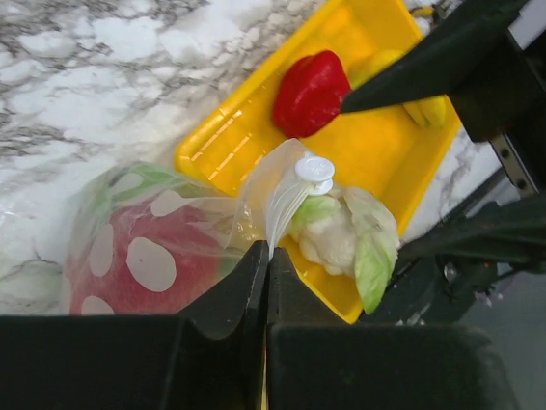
<question>Okay, point (84, 4) versus point (390, 22): which one's closer to the camera? Tell me briefly.</question>
<answer>The nearer one is point (84, 4).</answer>
<question>Which is further into the scene, point (158, 160) or point (301, 20)? Tell me briefly.</question>
<answer>Point (301, 20) is farther.</answer>
<question>How far does the camera sit from point (232, 162)? Tell me briefly.</question>
<answer>The depth is 0.396 m.</answer>
<question>Now find how far point (348, 47) is from point (232, 162). Tell me briefly.</question>
<answer>Around 0.241 m.</answer>
<question>For this image, determine the depth of point (348, 47). Tell me briefly.</question>
<answer>0.499 m from the camera.</answer>
<question>Determine the distance from point (158, 160) to point (301, 20). Tell me briefly.</question>
<answer>Close to 0.258 m.</answer>
<question>Work out how far point (84, 4) is from point (60, 267). Tell me briefly.</question>
<answer>That's roughly 0.229 m.</answer>
<question>Report the depth value at point (60, 267). Tell me briefly.</question>
<answer>The camera is 0.308 m from point (60, 267).</answer>
